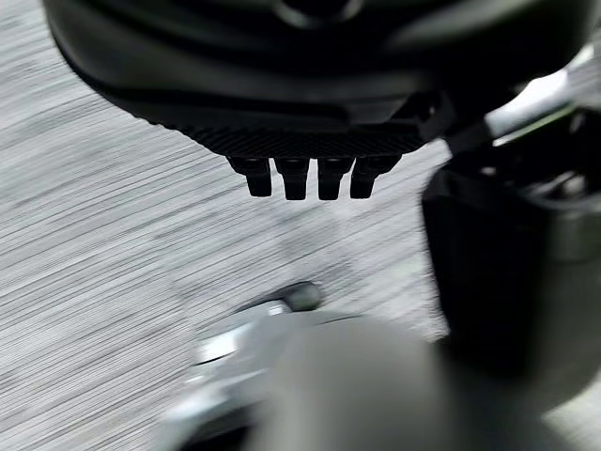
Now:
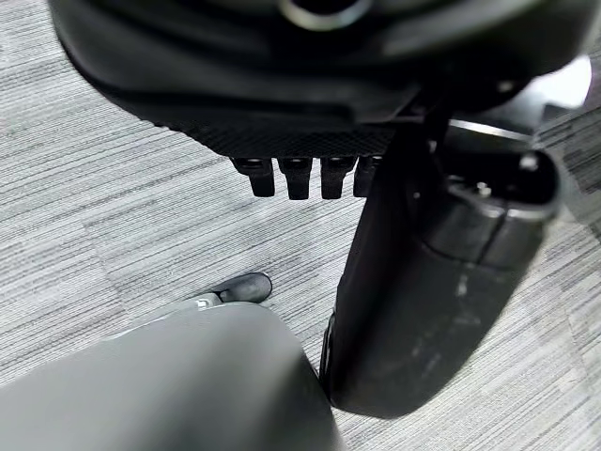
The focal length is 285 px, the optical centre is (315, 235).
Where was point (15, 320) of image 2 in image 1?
[89, 327]
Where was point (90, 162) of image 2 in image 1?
[159, 179]
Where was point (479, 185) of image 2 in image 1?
on the gripper
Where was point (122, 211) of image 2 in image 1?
[188, 223]
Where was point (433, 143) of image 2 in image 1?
on the gripper
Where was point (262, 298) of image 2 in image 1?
[313, 306]
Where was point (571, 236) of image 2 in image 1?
out of view
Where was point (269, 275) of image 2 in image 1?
[321, 286]
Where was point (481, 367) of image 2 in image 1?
hidden
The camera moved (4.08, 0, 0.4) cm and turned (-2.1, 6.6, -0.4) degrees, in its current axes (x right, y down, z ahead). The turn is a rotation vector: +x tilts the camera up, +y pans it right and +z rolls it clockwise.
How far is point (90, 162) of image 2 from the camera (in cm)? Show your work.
Same point in image 1: (159, 179)
Lens distortion: small
Corrected for the turn = (159, 179) rotated by (2.1, -6.6, 0.4) degrees = (112, 162)
Shift in x = 112 - 90 = 22 px
Pixels from centre = 112 - 315 = -203 px
Depth = (focal length * move right - pixels from centre * move ahead) / shift = (285 * 4.08 - (-203) * 0.4) / 22 = (1162.8 - (-81.2)) / 22 = 1244 / 22 = 56.5 cm
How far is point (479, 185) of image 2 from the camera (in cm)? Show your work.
Same point in image 1: it moves with the camera, so can't triangulate
Estimated depth ~ 4.8 cm
